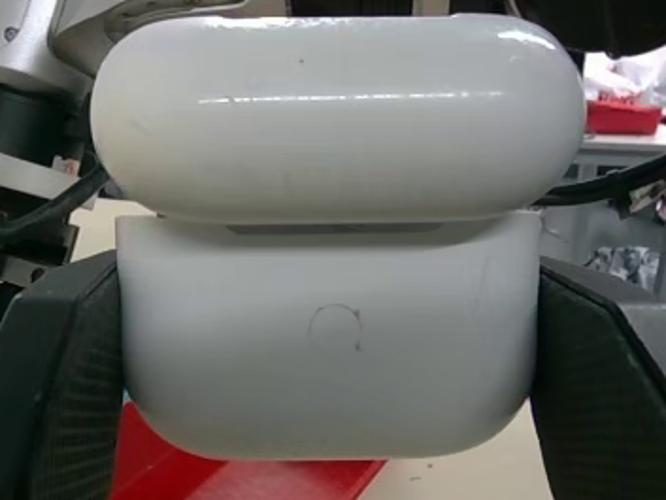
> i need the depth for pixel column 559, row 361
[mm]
Close to 90 millimeters.
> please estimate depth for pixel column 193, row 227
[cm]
Around 8.7 centimeters.
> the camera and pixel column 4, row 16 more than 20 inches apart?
No
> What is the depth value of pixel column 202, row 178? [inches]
The camera is 3.1 inches from pixel column 202, row 178.
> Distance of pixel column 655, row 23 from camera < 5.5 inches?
No
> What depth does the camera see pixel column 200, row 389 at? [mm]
Somewhere near 87 millimeters.
